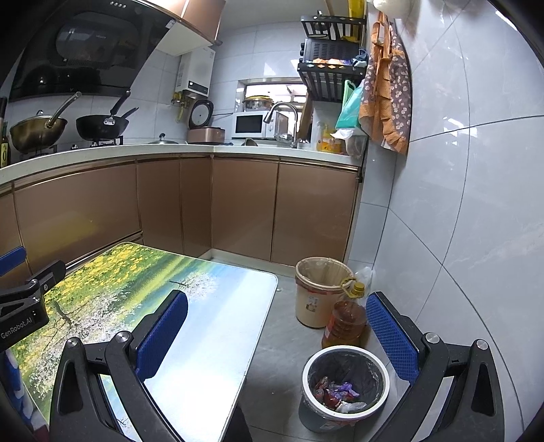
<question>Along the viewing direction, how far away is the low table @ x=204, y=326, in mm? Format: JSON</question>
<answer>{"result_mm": 345}</answer>
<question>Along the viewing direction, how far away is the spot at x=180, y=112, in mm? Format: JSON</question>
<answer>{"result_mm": 1448}</answer>
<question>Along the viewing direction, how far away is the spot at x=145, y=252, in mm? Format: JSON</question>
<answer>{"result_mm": 574}</answer>
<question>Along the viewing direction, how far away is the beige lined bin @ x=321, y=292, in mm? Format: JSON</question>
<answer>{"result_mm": 826}</answer>
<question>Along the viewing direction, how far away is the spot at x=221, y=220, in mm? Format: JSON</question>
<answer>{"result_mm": 1363}</answer>
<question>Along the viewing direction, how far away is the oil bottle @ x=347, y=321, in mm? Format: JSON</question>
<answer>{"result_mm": 706}</answer>
